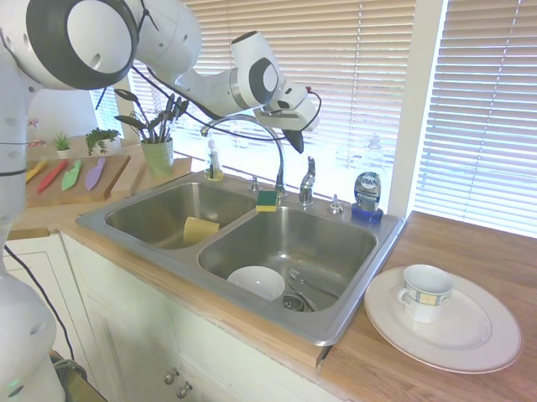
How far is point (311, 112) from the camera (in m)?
0.785
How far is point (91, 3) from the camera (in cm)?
32.7
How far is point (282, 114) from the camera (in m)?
0.833
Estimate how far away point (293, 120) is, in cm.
81.8
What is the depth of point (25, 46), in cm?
33.4
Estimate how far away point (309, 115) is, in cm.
78.1
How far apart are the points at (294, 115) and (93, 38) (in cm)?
53.1
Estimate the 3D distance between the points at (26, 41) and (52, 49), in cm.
3.7
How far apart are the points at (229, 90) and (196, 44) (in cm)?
18.2
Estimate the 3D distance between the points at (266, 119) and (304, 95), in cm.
15.7
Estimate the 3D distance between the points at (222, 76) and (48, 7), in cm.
41.7
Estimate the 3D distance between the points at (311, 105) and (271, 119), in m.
0.135
